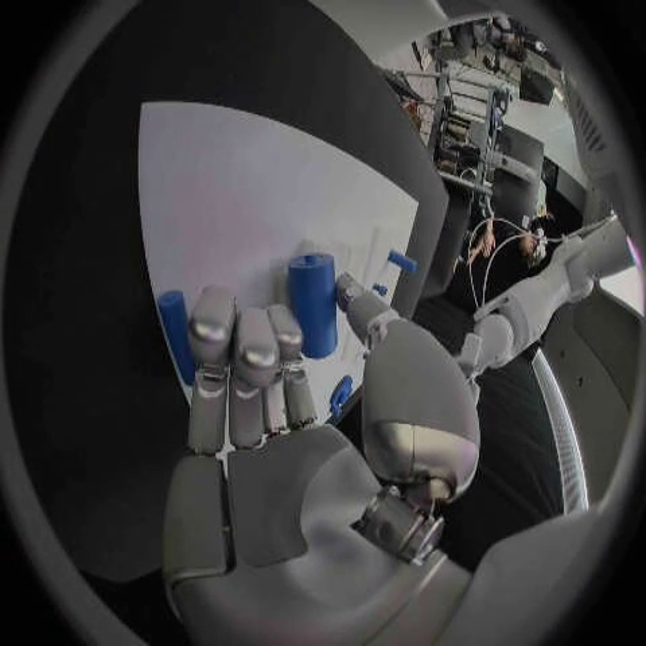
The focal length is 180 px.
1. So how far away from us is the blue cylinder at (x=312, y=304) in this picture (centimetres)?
13.4 cm.
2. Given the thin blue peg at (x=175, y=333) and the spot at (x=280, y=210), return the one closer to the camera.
The thin blue peg at (x=175, y=333).
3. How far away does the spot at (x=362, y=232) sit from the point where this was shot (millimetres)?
199 mm.
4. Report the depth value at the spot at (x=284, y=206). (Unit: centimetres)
11.9 cm.
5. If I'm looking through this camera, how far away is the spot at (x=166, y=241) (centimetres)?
7.2 cm.
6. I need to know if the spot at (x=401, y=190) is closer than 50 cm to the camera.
Yes.
